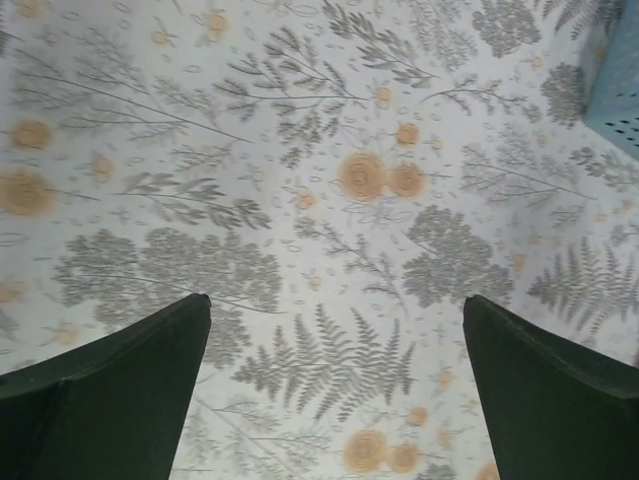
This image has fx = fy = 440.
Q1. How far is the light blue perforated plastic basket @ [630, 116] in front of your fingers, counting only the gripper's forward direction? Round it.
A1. 0.26 meters

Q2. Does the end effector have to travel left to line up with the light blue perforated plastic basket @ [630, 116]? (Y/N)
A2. N

